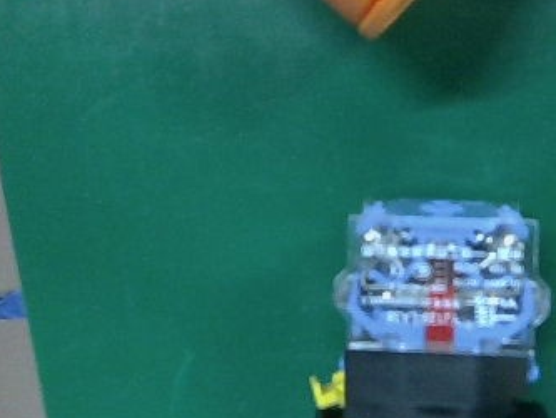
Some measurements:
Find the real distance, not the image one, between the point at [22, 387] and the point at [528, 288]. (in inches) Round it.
7
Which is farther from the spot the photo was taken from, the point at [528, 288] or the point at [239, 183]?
point at [239, 183]
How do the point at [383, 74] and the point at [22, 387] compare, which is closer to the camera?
point at [383, 74]
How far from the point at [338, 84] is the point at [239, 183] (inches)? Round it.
1
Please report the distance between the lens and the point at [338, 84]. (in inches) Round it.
6
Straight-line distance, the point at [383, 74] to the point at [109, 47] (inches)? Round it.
2
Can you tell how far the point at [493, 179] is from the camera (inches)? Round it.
6
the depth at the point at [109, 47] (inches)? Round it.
6
